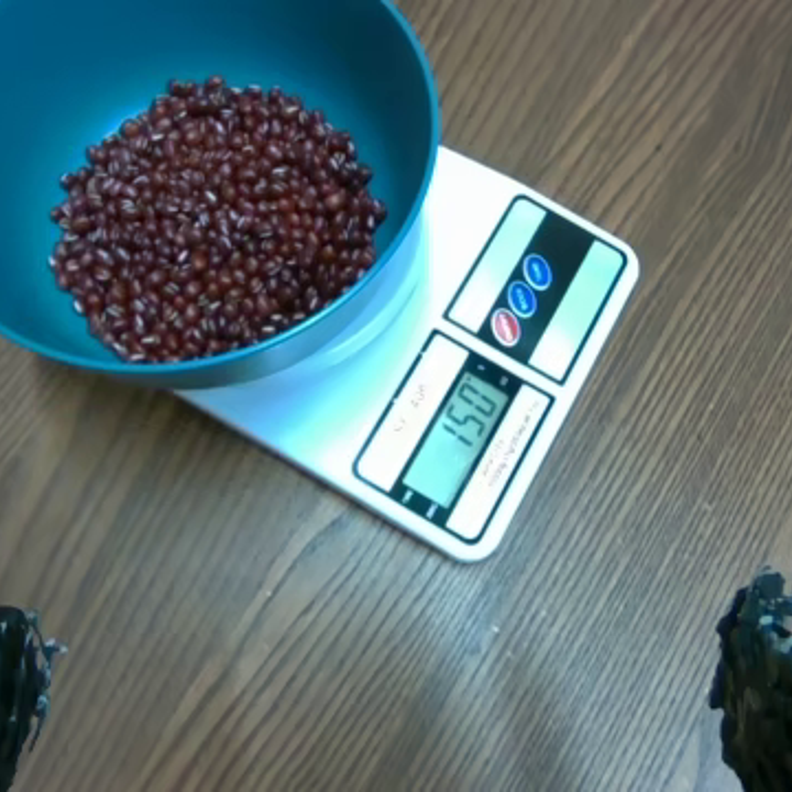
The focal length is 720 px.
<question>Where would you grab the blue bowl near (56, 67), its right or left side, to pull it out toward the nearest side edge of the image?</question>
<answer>Left.</answer>
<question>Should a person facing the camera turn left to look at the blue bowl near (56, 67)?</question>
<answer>No.</answer>
